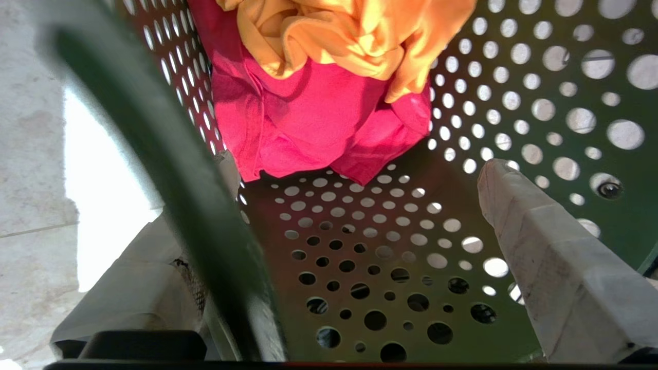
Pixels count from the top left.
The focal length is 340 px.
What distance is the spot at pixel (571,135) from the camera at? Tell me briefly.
219 mm or so.
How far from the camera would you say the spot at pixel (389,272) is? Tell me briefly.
Close to 284 mm.
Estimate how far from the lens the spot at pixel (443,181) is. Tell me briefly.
Maybe 337 mm.
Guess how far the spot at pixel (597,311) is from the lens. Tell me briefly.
64 mm from the camera.
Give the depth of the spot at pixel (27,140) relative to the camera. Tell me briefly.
320 mm, roughly.
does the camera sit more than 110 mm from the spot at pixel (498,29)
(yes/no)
yes
